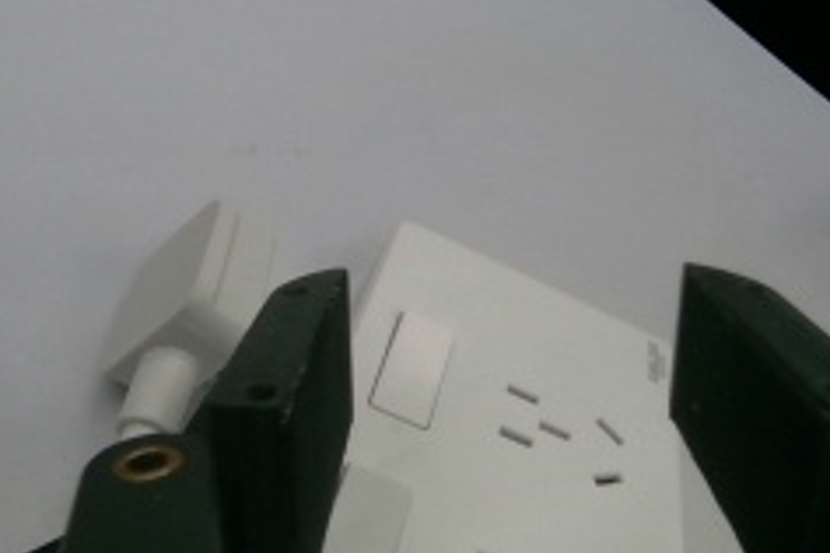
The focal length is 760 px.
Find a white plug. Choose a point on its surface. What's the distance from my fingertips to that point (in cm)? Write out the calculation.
Where the fingertips would meet: pixel (503, 334), depth ≈ 11.4 cm
White plug: pixel (194, 302), depth ≈ 14.5 cm
Ahead = object depth − fingertip depth = 14.5 − 11.4 = 3.1 cm
Right of the fingertips ≈ -5.6 cm
Down from the fingertips ≈ -0.4 cm
Total distance = √(ahead² + right² + down²) = √(3.1² + (-5.6)² + (-0.4)²) = 6.4 cm
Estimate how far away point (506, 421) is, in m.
0.168
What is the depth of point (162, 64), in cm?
24.6
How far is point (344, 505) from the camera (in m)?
0.139
